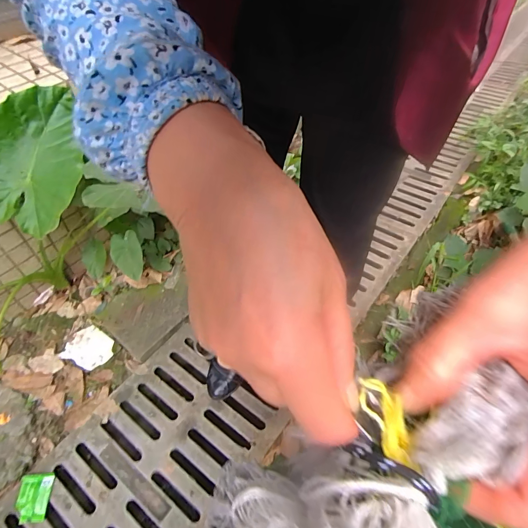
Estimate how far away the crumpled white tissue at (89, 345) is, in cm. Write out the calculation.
Endpoints: (102, 331), (76, 365)
True size ≈ 11.1 cm
Size in pixels = √((102 - 76)² + (365 - 331)²) = 43 px
Focal length ≈ 350 px
Distance = focal length × true size / size in pixels = 350 × 11.1 / 43 = 90.3 cm
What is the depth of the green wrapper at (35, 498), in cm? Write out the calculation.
Endpoints: (39, 473), (27, 523)
True size ≈ 10.3 cm
Size in pixels = √((39 - 27)² + (523 - 473)²) = 51 px
Distance = focal length × true size / size in pixels = 350 × 10.3 / 51 = 70.7 cm
